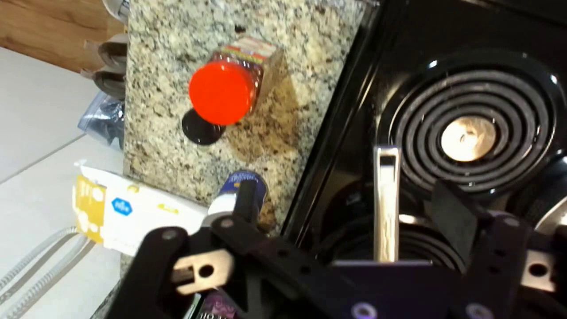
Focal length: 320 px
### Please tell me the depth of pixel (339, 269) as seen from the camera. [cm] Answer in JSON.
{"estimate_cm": 9.5}

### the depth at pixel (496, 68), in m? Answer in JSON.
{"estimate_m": 0.324}

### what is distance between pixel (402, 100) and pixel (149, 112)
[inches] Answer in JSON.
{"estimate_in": 13.6}

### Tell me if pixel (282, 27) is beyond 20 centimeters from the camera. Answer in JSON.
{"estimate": true}

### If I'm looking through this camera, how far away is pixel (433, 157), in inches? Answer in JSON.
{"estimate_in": 14.6}

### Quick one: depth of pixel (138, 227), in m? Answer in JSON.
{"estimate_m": 0.511}

